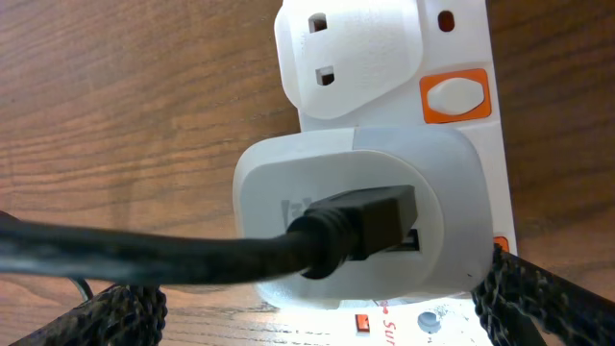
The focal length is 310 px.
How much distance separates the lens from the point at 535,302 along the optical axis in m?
0.066

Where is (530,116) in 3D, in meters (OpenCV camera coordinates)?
(0.082, -0.020, 0.111)

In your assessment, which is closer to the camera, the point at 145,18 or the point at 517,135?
the point at 517,135

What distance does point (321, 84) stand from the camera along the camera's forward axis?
10.6 centimetres

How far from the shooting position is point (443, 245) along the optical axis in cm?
6.9

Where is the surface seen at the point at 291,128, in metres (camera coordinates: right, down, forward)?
(-0.006, -0.020, 0.142)

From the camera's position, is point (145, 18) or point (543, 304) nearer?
point (543, 304)

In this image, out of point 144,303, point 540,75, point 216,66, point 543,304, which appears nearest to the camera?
point 543,304

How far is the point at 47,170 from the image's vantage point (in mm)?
202

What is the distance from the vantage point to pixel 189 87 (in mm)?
160

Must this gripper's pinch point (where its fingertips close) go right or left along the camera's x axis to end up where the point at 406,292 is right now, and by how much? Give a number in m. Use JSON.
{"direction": "right", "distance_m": 0.024}

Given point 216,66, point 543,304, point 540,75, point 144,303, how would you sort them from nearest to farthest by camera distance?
1. point 543,304
2. point 144,303
3. point 540,75
4. point 216,66

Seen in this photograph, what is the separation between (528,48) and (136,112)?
18.5cm

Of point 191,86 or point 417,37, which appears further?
point 191,86

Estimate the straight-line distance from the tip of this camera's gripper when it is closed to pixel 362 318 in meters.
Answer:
0.032

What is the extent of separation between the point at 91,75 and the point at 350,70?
6.43 inches

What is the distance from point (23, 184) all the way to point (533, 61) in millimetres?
296

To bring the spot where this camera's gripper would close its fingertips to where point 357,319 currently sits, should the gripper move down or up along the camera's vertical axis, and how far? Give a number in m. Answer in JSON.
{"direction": "down", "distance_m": 0.019}

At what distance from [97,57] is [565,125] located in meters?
0.229

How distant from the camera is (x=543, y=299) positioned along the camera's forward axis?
0.215 ft

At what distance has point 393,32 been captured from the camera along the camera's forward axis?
0.096m

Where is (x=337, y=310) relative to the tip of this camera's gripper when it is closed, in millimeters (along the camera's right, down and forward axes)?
(12, 17, 20)

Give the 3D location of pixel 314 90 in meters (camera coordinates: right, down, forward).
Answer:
(0.003, -0.028, 0.107)

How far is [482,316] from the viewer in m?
0.081

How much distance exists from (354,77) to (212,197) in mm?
97

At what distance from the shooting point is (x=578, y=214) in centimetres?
10.9

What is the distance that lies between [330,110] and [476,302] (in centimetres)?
7.1
